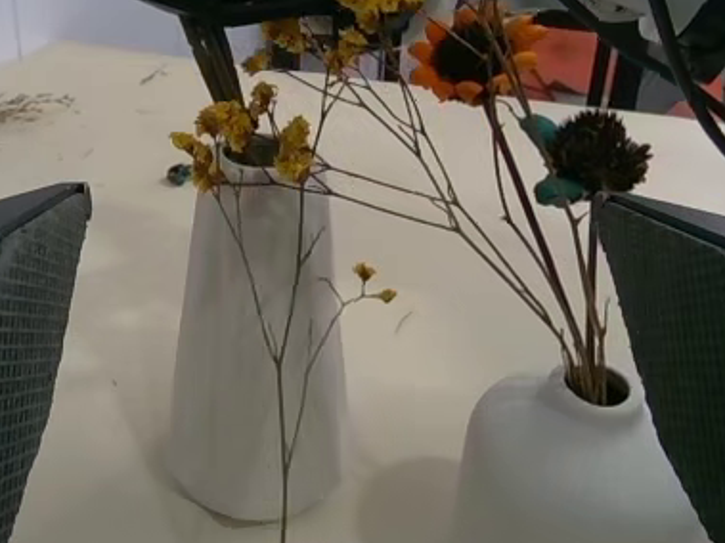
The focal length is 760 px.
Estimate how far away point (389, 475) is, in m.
0.314
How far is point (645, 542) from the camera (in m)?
0.204
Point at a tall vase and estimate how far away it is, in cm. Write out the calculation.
Position in the image: (226, 406)
Opposite edges: (181, 335), (341, 348)
Apparent size = sqrt((341 - 181)**2 + (348 - 335)**2) = 161 px
True size ~ 6.0 cm
Depth = focal length * true size / apparent size = 760 * 6.0 / 161 = 28.3 cm
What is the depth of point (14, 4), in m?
0.840
